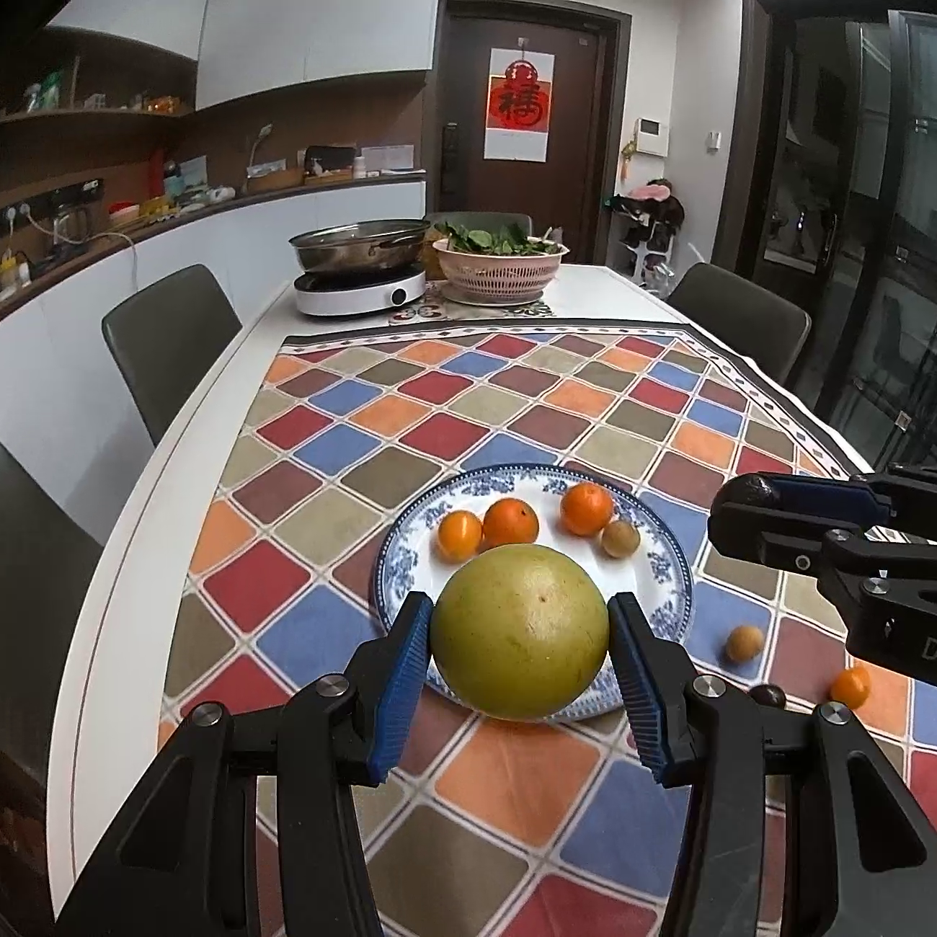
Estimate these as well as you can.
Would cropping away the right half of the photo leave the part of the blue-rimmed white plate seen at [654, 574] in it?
no

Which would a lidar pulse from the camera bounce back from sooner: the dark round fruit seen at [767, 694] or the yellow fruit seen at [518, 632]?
the yellow fruit

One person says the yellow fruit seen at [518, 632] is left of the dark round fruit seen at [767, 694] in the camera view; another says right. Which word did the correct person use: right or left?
left

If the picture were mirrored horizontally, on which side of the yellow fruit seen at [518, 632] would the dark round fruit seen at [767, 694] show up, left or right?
left

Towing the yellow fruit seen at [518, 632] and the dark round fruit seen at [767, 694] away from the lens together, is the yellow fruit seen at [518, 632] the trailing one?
yes

